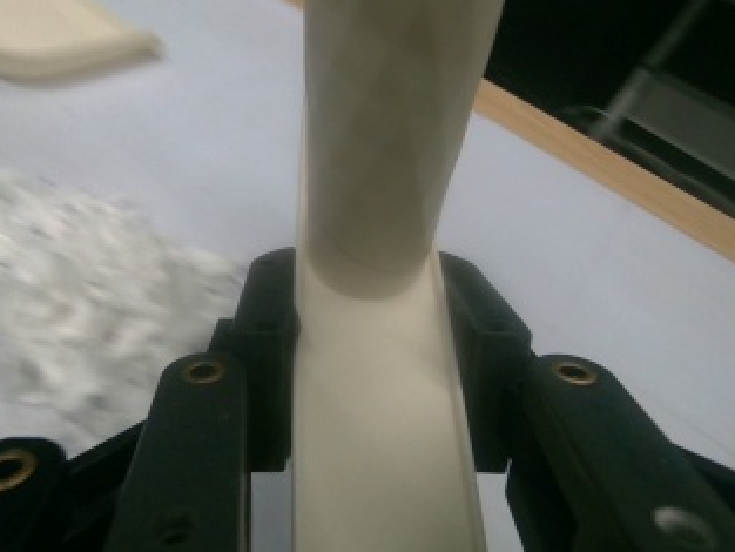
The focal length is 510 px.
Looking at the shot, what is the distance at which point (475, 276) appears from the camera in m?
0.100

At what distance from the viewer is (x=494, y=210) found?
1.033 feet

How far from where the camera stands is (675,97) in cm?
142.4

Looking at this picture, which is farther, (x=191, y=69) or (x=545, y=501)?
(x=191, y=69)

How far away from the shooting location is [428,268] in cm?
9.9

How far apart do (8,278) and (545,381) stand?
206 millimetres

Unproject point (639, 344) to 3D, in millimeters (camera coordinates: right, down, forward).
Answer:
(138, 35, 275)

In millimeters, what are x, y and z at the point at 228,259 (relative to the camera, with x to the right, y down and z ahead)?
(-65, -8, 233)

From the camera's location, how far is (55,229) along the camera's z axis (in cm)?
21.0

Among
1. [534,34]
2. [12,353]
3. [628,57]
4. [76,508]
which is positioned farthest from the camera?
[534,34]

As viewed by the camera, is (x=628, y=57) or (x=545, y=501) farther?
(x=628, y=57)

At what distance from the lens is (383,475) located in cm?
7.4

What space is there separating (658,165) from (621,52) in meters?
0.350

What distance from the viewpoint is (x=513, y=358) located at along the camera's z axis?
0.267ft

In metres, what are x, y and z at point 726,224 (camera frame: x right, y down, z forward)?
(0.269, -0.039, 0.412)

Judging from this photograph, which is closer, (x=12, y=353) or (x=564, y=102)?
(x=12, y=353)

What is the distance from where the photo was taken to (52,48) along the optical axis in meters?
0.298

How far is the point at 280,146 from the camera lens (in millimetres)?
300

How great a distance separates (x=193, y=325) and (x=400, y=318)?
13.8cm

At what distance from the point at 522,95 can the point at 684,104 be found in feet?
1.587

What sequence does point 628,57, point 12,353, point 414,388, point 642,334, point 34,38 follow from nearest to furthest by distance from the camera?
point 414,388 < point 12,353 < point 642,334 < point 34,38 < point 628,57

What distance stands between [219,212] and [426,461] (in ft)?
0.665

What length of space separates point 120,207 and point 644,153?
165.4 centimetres
